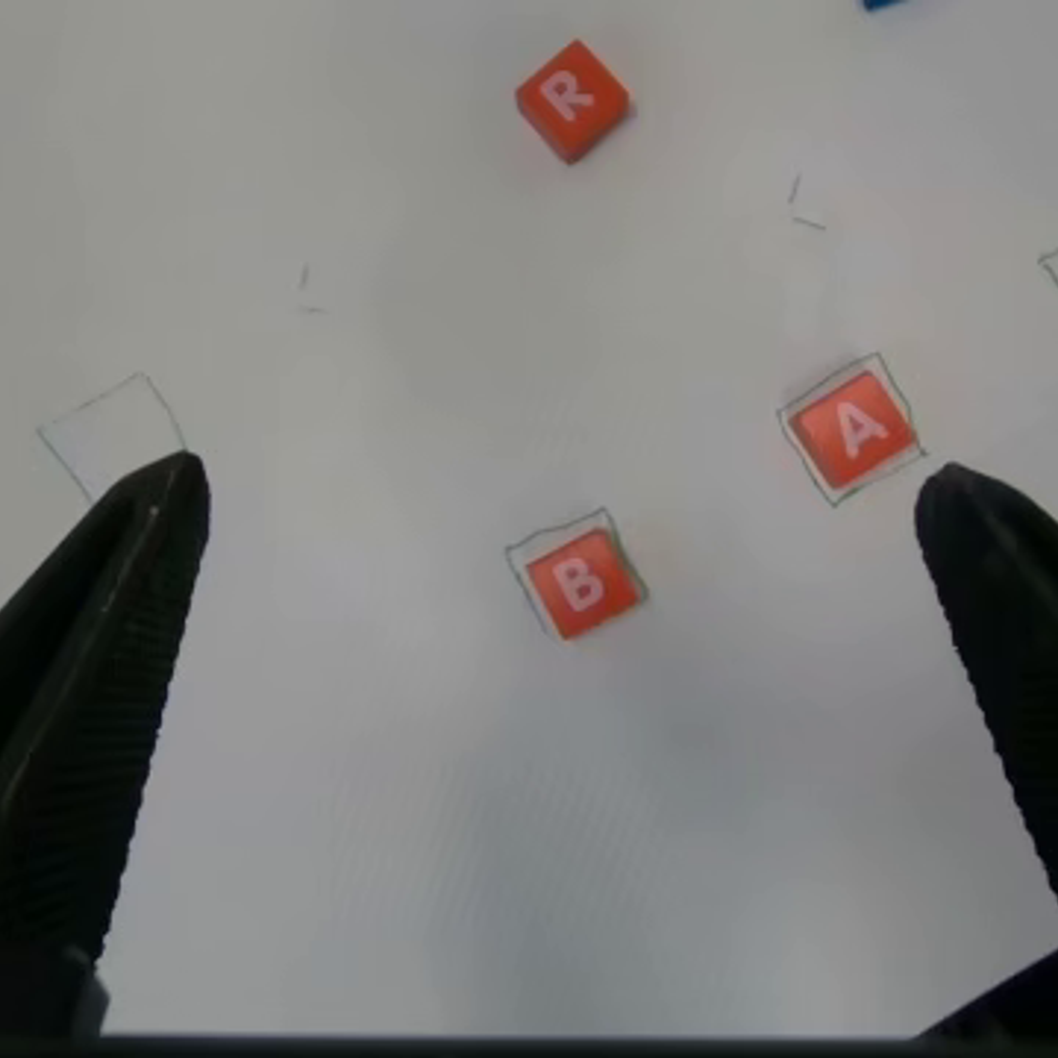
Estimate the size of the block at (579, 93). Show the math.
Actual size ≈ 3.3 cm
Opposite edges: (540, 134), (606, 67)
Apparent size = √((606 − 540)² + (134 − 67)²) = 94 px
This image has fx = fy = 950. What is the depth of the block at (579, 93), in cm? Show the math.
Depth = focal length × actual size / apparent size = 950 × 3.3 / 94 = 33.4 cm
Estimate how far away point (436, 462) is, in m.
0.353
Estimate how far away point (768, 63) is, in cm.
34.9
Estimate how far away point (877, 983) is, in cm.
32.2
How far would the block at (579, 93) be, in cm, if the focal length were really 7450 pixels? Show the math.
Depth = focal length × actual size / apparent size = 7450 × 3.3 / 94 = 261.5 cm
